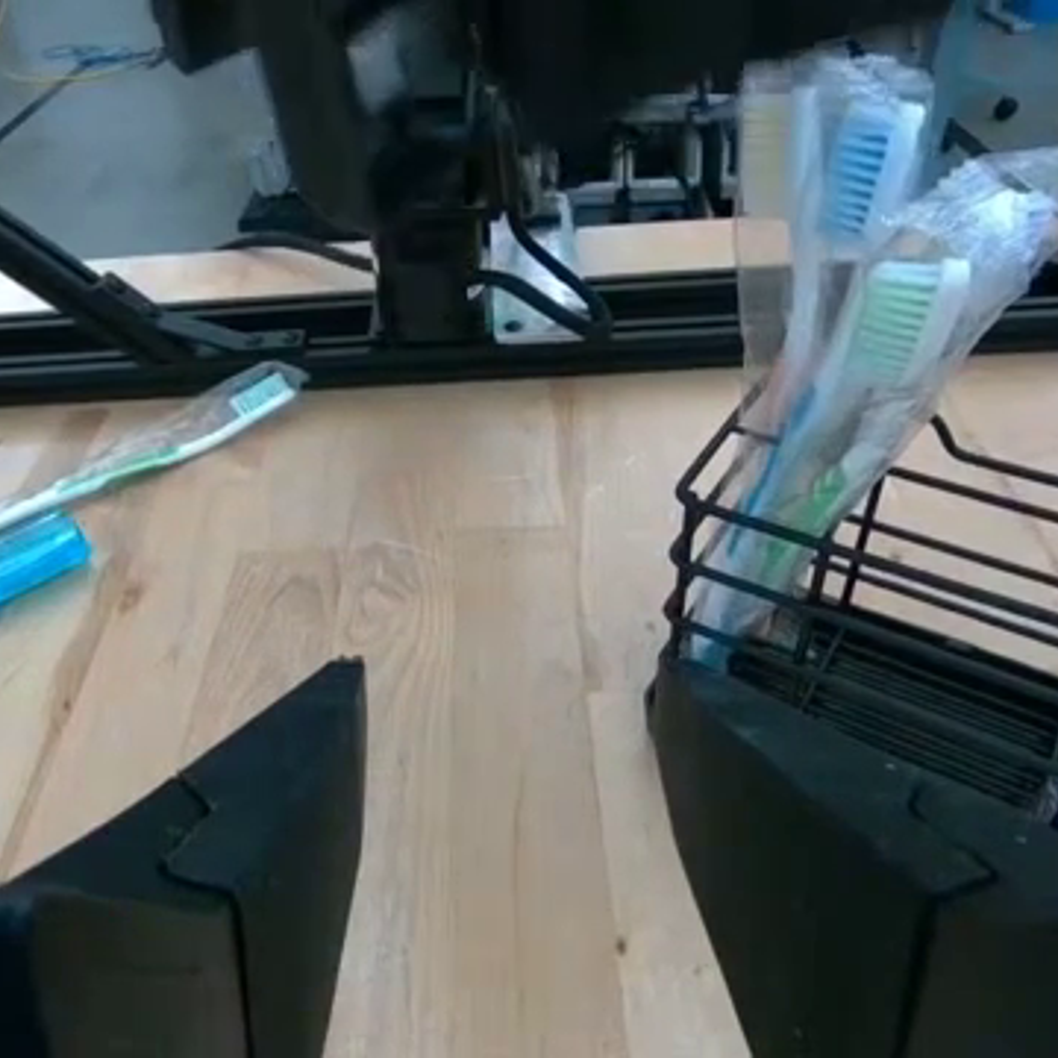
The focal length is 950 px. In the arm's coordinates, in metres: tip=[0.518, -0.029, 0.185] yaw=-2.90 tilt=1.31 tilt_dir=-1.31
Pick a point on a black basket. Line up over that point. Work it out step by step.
Black basket: at (915, 689)
Spot straight below the gripper: below the image
Error right in the image: about 0.137 m
Error up in the image: about 0.140 m
Image right, in the arm's axes = (cos(yaw), sin(yaw)) = (cos(-2.90), sin(-2.90)) = (-0.971, -0.239)
Image up, in the arm's axes = (-sin(yaw), cos(yaw)) = (0.239, -0.971)
Move = error right * image right + error up * image up = 0.137 * (-0.971, -0.239) + 0.140 * (0.239, -0.971) = (-0.100, -0.169) m
Target = tip + move = (0.518, -0.029) + (-0.100, -0.169) = (0.418, -0.198) m
Length of the move = sqrt((-0.100)^2 + (-0.169)^2) = 0.196 m
Lined up before the move (within 0.02 m)? 0.196 >= 0.02, so no
